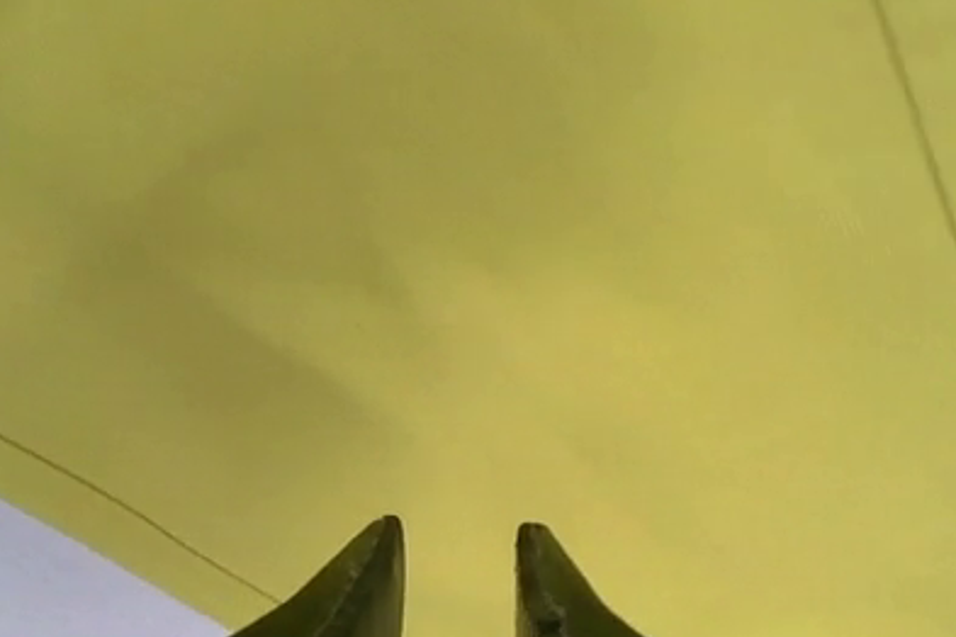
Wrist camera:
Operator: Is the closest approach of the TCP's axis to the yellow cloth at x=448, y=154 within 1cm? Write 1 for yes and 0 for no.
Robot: 0
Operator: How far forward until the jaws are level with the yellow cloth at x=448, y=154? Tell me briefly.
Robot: To be level with the yellow cloth at x=448, y=154, the gripper must still advance 0.061m.
